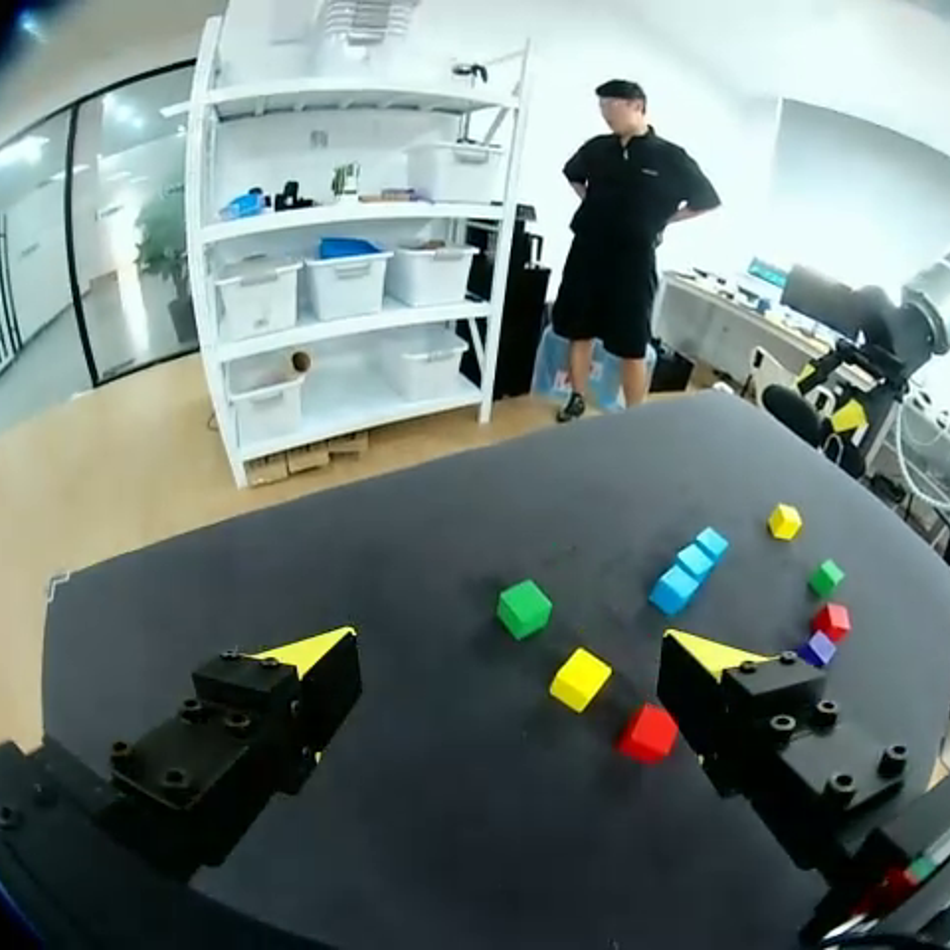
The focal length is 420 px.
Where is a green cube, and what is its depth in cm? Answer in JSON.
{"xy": [521, 604], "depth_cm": 30.7}
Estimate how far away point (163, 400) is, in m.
1.735
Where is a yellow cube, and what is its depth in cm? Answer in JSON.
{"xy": [578, 681], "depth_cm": 25.9}
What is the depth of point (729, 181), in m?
2.203
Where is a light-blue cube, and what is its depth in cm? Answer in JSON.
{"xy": [675, 588], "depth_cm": 33.2}
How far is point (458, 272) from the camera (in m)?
1.405
